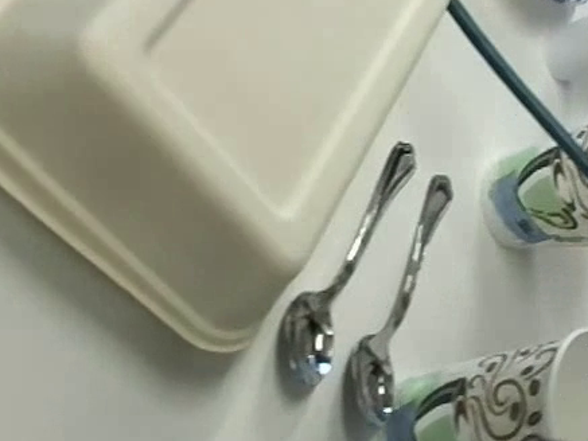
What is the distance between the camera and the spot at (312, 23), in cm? The camera is 39.3 centimeters from the spot at (312, 23).
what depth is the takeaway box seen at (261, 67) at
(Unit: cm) Approximately 37.0 centimeters.
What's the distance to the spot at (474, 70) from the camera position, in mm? Its depth is about 610 millimeters.
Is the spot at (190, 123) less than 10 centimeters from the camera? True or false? false
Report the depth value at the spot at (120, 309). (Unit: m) Roughly 0.401 meters from the viewpoint.
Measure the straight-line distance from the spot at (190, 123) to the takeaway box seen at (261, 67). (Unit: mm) My estimate is 44 millimeters.
